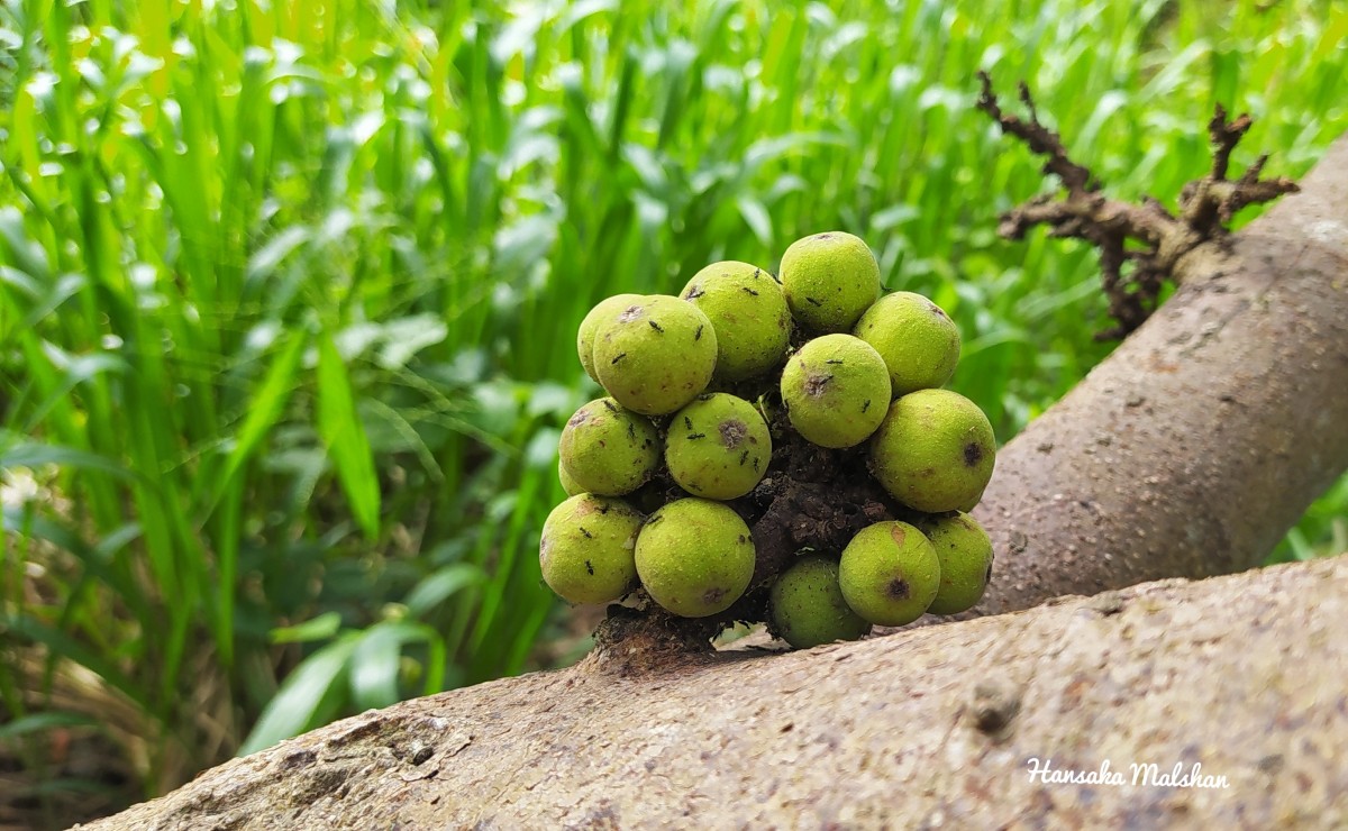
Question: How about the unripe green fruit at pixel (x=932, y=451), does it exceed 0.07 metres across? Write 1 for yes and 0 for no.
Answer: 0

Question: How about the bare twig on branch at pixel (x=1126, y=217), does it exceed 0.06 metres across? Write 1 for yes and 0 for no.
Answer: 1

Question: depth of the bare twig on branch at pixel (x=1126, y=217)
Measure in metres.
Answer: 0.478 metres

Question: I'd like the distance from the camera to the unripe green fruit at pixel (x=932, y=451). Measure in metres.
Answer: 0.290 metres

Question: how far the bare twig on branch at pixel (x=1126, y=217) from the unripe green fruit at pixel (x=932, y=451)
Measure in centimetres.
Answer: 23.6 centimetres

